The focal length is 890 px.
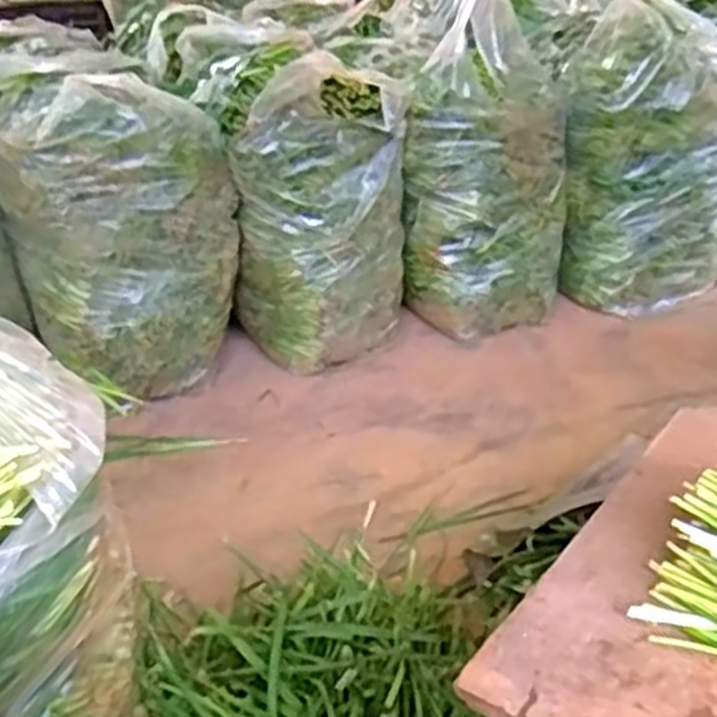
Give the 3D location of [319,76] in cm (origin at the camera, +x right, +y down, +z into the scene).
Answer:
(-5.8, -41.3, 132.0)

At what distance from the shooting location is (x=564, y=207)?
1.688m

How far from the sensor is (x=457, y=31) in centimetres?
147.7

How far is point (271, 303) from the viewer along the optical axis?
154.9cm

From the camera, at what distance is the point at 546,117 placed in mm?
1615

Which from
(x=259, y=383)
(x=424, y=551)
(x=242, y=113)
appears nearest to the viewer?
(x=424, y=551)

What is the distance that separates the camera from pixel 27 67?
155.2 cm

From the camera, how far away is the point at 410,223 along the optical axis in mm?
1611

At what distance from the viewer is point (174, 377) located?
1473 mm

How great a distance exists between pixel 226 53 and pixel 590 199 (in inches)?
28.33

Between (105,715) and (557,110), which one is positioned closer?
(105,715)

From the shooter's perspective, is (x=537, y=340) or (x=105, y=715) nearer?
(x=105, y=715)

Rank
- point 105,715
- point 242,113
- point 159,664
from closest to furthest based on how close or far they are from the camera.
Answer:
point 105,715 → point 159,664 → point 242,113

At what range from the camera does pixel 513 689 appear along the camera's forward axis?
53.6 cm

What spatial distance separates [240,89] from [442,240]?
43.6 cm

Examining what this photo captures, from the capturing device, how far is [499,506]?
50.08 inches

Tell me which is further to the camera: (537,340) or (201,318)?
(537,340)

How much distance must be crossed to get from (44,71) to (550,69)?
894 mm

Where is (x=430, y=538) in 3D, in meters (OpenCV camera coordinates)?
(0.097, 0.242, 1.197)

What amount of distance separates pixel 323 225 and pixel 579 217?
536 millimetres

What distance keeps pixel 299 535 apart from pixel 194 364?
15.66 inches

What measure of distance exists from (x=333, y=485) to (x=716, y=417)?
24.86 inches

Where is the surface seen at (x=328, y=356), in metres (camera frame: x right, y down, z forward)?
(-0.052, -0.003, 1.548)
